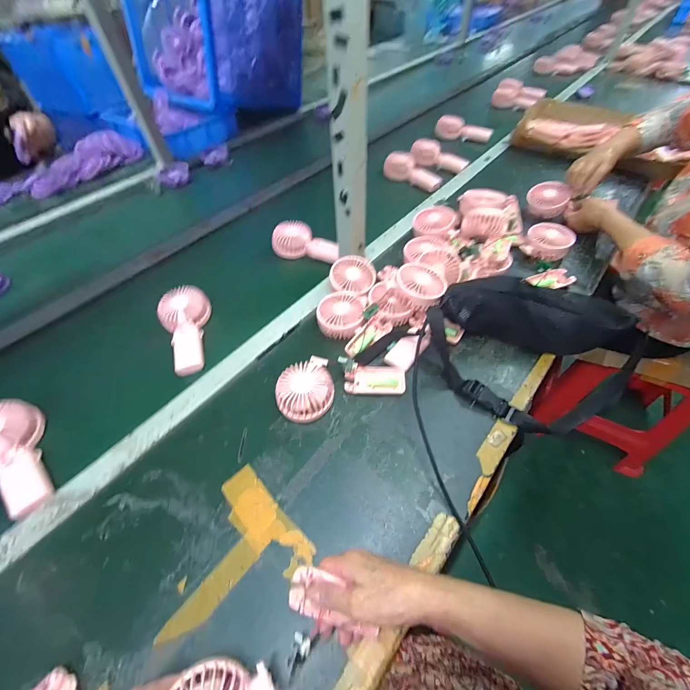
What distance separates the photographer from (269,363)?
1.915ft

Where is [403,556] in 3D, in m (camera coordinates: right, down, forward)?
(0.069, 0.248, 0.390)

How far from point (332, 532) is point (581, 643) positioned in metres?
0.253

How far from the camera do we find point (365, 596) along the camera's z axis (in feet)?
0.982

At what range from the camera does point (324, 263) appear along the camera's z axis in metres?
0.770

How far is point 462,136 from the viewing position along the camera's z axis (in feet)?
3.973

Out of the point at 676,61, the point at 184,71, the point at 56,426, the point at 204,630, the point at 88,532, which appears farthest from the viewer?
the point at 676,61

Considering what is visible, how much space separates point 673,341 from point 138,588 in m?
1.100

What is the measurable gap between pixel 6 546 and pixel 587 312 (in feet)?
2.881

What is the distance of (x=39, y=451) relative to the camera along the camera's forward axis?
480 mm

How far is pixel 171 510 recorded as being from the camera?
438mm

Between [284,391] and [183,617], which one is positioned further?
[284,391]

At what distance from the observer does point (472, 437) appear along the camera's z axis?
0.481 m

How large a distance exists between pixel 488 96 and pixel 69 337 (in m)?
1.796

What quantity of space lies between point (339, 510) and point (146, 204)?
105.0 centimetres

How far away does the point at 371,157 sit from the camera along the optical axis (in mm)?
1080

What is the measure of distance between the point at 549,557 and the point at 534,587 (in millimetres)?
102

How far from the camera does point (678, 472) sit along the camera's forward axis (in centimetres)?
127.7

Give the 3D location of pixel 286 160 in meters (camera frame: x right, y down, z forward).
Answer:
(-0.226, -0.707, 1.278)

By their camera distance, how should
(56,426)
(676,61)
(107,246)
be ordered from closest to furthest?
(56,426), (107,246), (676,61)

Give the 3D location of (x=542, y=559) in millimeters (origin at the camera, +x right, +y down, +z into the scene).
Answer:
(611, 661, 1028)

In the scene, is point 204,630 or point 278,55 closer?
point 204,630

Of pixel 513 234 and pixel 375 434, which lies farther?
pixel 513 234
